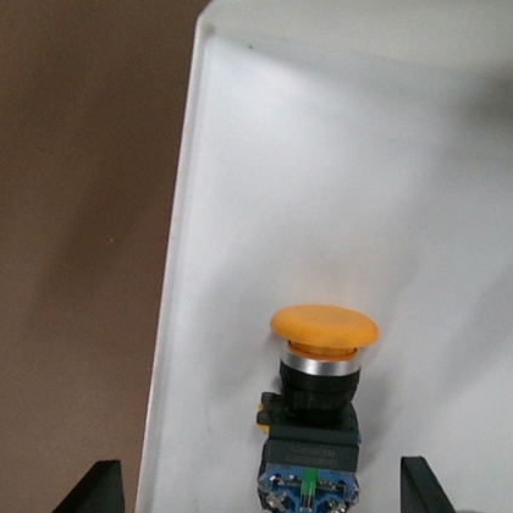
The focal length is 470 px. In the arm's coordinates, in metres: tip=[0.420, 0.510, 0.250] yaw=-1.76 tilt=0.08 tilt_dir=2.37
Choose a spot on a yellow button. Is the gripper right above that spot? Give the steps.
Yellow button: pixel (321, 367)
Going straight down, the gripper lands at: (263, 459)
Error right in the image ≈ 0.021 m
Error up in the image ≈ 0.034 m
Image right, in the arm's axes = (cos(yaw), sin(yaw)) = (cos(-1.76), sin(-1.76)) = (-0.188, -0.982)
Image up, in the arm's axes = (-sin(yaw), cos(yaw)) = (0.982, -0.188)
Move = error right × image right + error up × image up = 0.021 × (-0.188, -0.982) + 0.034 × (0.982, -0.188) = (0.029, -0.027) m
Goal = tip + move = (0.420, 0.510) + (0.029, -0.027) = (0.449, 0.483) m
Length of the move = √(0.029² + (-0.027)²) = 0.040 m
Lined up (within 0.02 m)? 0.040 ≥ 0.02, so no
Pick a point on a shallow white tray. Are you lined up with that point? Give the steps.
Shallow white tray: pixel (487, 280)
Going straight down, the gripper lands at: (263, 459)
Error right in the image ≈ 0.086 m
Error up in the image ≈ 0.060 m
Image right, in the arm's axes = (cos(yaw), sin(yaw)) = (cos(-1.76), sin(-1.76)) = (-0.188, -0.982)
Image up, in the arm's axes = (-sin(yaw), cos(yaw)) = (0.982, -0.188)
Move = error right × image right + error up × image up = 0.086 × (-0.188, -0.982) + 0.060 × (0.982, -0.188) = (0.043, -0.096) m
Goal = tip + move = (0.420, 0.510) + (0.043, -0.096) = (0.463, 0.414) m
Length of the move = √(0.043² + (-0.096)²) = 0.105 m
Lined up (within 0.02 m)? 0.105 ≥ 0.02, so no
